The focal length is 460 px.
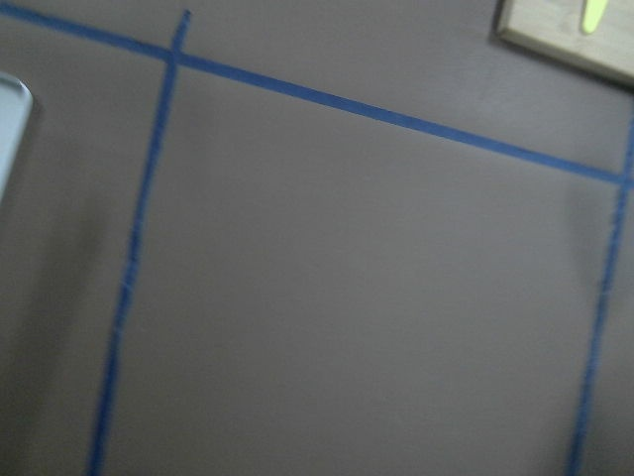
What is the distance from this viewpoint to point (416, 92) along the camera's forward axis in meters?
0.402

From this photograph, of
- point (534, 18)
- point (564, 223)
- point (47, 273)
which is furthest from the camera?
point (564, 223)

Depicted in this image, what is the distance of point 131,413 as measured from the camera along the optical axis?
1.202ft

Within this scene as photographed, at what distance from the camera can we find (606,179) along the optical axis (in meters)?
0.438

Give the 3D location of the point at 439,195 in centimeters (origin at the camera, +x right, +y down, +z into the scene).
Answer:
(10.8, -4.0, 40.9)

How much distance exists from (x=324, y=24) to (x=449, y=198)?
18.4cm

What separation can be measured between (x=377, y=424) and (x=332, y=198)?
20.2 cm

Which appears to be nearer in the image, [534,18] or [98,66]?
[98,66]

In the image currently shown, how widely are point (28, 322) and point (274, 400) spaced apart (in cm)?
20.2

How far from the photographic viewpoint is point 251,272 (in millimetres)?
381

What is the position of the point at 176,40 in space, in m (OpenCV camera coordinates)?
(-0.111, -0.159, 0.365)

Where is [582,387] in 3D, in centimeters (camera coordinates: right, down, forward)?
(25.6, 14.1, 44.2)

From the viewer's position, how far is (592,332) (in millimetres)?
442

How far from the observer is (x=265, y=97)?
1.242ft

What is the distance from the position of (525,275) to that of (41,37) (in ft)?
1.477

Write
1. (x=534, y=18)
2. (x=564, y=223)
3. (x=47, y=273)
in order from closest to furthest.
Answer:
1. (x=47, y=273)
2. (x=534, y=18)
3. (x=564, y=223)

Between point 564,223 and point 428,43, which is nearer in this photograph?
point 428,43

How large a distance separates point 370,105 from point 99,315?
0.280 meters

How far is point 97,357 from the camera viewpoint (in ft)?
1.184

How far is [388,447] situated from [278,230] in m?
0.214

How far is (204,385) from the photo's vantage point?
1.234 ft

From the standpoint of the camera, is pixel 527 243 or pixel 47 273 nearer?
pixel 47 273

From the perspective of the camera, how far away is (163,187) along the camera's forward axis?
0.367 m
